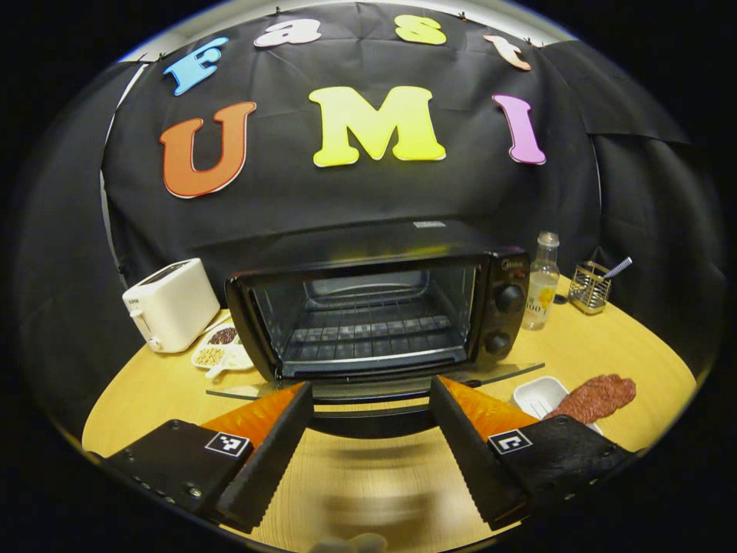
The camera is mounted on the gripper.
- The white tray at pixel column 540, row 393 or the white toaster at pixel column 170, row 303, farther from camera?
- The white toaster.
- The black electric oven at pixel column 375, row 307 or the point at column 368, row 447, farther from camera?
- The black electric oven at pixel column 375, row 307.
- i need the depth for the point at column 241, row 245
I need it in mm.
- 540 mm.
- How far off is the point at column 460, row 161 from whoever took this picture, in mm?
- 538 mm.
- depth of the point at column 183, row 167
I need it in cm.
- 44.1 cm.
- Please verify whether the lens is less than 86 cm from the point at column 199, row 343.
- Yes.
